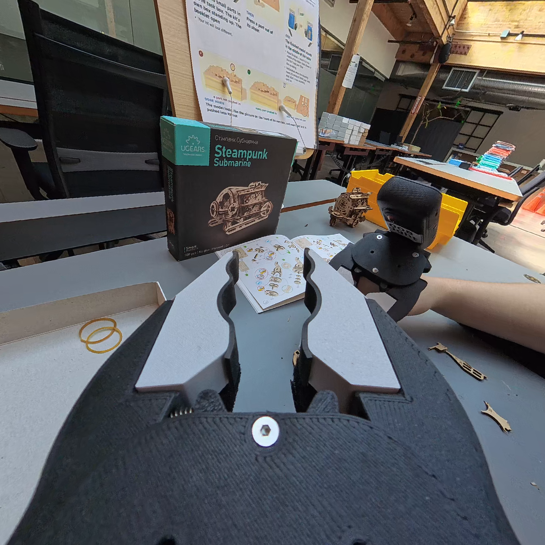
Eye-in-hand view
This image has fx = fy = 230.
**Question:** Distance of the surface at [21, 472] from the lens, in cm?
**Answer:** The surface at [21, 472] sits about 13.9 centimeters away.

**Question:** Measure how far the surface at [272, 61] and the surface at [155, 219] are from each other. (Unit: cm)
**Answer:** Straight line: 34.4 centimeters.

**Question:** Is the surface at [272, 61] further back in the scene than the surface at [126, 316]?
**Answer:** yes

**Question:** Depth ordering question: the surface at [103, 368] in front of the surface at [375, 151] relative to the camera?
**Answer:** yes

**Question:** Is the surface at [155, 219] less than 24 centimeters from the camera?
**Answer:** no

